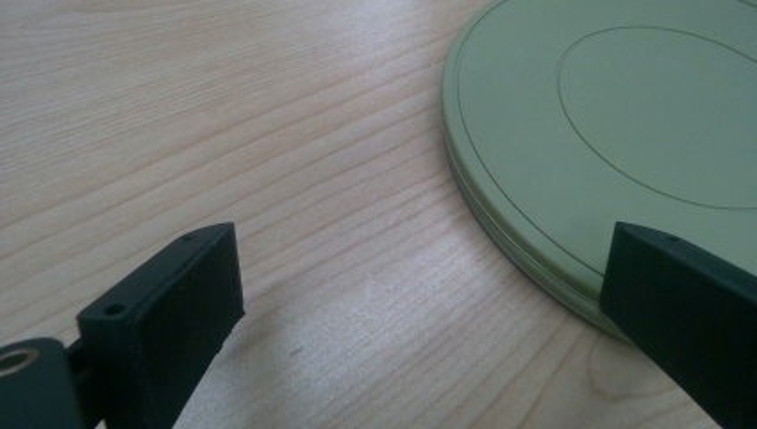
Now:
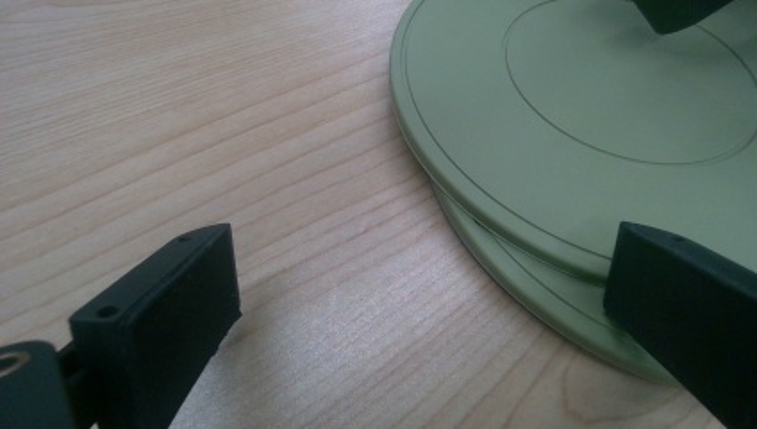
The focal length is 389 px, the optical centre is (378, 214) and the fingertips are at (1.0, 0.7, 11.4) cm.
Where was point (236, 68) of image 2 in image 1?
[263, 71]
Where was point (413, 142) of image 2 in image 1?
[450, 141]
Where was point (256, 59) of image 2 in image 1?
[281, 62]
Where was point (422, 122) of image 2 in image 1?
[462, 123]
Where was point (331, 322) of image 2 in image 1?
[367, 310]
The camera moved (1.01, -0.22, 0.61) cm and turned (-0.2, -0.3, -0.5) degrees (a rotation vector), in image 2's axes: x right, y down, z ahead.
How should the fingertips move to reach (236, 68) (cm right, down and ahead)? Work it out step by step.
In image 1: (263, 71)
Lens distortion: small
With the camera's turn undone = (263, 71) rotated by (0.2, 0.3, 0.5) degrees = (266, 69)
Disparity in x = 266 − 236 = 30 px
Pixels from centre = 266 − 378 = -112 px
Depth = (focal length × move right − pixels from centre × move ahead) / disparity = (389 × 1.01 − (-112) × 0.61) / 30 = (392.89 − (-68.32)) / 30 = 461.21 / 30 = 15.4 cm
Right of the camera = (x − centre x) × depth / focal length = (236 − 378) × 15.4 / 389 = -5.6 cm
Down from the camera = (y − centre y) × depth / focal length = (68 − 214) × 15.4 / 389 = -5.8 cm
From the fingertips = (right, down, depth) − fingertips = (-5.6, -5.8, 15.4) − (1.0, 0.7, 11.4) = (-6.6, -6.5, 4.0) cm
Between the fingers? no
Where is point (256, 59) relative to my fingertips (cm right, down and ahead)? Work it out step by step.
In image 1: (281, 62)
Lens distortion: small
With the camera's turn undone = (281, 62) rotated by (0.2, 0.3, 0.5) degrees = (284, 60)
Disparity in x = 284 − 256 = 28 px
Pixels from centre = 284 − 378 = -94 px
Depth = (focal length × move right − pixels from centre × move ahead) / disparity = (389 × 1.01 − (-94) × 0.61) / 28 = (392.89 − (-57.34)) / 28 = 450.23 / 28 = 16.1 cm
Right of the camera = (x − centre x) × depth / focal length = (256 − 378) × 16.1 / 389 = -5.0 cm
Down from the camera = (y − centre y) × depth / focal length = (59 − 214) × 16.1 / 389 = -6.4 cm
From the fingertips = (right, down, depth) − fingertips = (-5.0, -6.4, 16.1) − (1.0, 0.7, 11.4) = (-6.0, -7.1, 4.7) cm
Between the fingers? no
